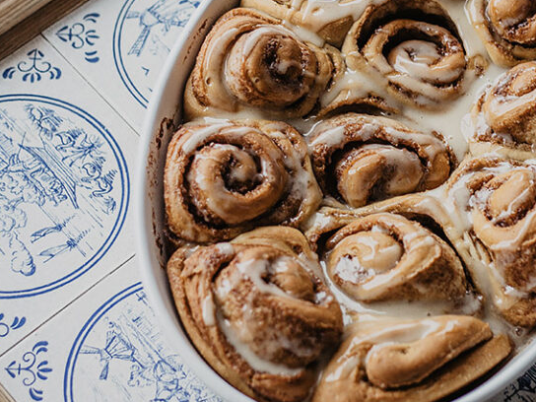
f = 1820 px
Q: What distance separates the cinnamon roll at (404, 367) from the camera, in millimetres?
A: around 872 mm
